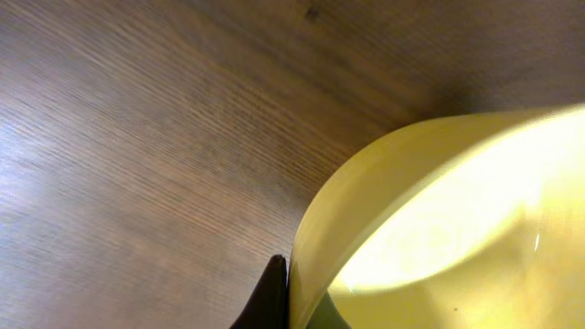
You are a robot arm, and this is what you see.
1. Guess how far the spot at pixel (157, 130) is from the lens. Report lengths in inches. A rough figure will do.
About 5 inches.
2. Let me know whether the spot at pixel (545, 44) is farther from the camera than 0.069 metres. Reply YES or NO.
YES.
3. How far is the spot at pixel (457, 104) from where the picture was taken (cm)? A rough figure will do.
About 13 centimetres.
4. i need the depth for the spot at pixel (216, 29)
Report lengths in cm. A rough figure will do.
About 12 centimetres.
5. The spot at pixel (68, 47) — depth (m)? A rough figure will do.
About 0.11 metres.
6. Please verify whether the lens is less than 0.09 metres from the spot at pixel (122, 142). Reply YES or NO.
NO.
